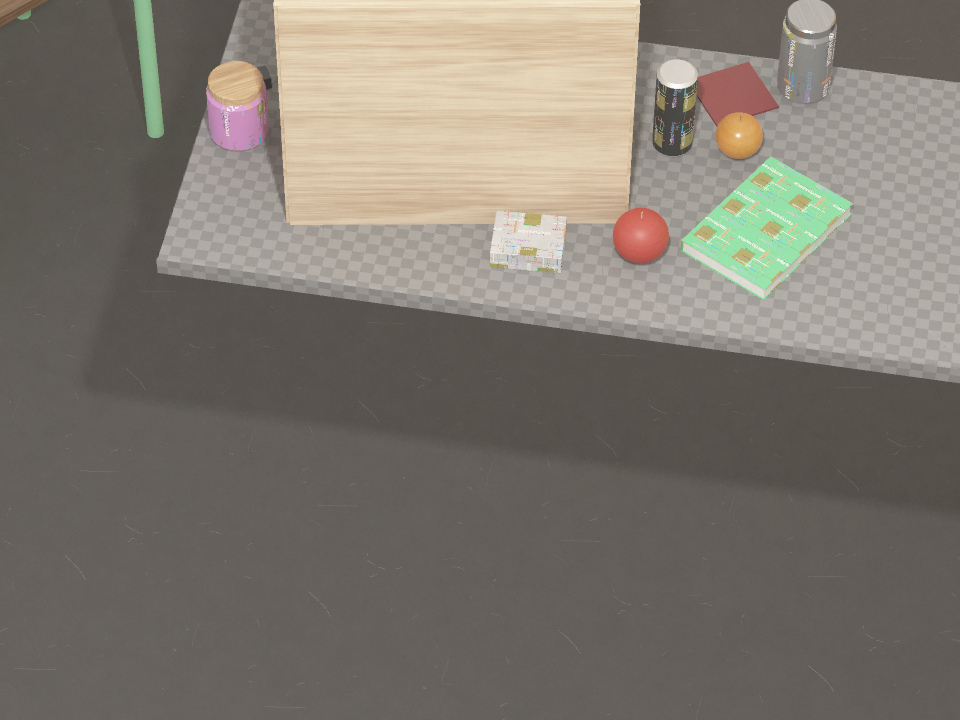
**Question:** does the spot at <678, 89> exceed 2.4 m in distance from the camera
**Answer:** Yes

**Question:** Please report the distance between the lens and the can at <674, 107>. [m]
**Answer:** From the lens, the can at <674, 107> is about 4.20 m away.

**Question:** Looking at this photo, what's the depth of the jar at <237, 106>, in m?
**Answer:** The depth of the jar at <237, 106> is 4.21 m.

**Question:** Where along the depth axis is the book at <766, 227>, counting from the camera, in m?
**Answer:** The z-distance from the camera to the book at <766, 227> is 4.16 m.

